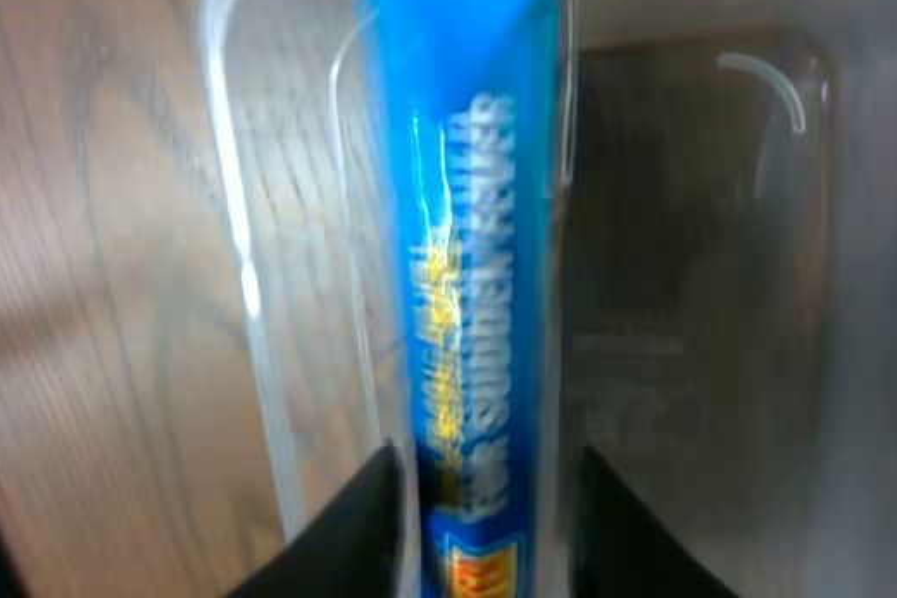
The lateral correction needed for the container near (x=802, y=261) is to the right.
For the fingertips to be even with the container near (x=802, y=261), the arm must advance 84 mm.
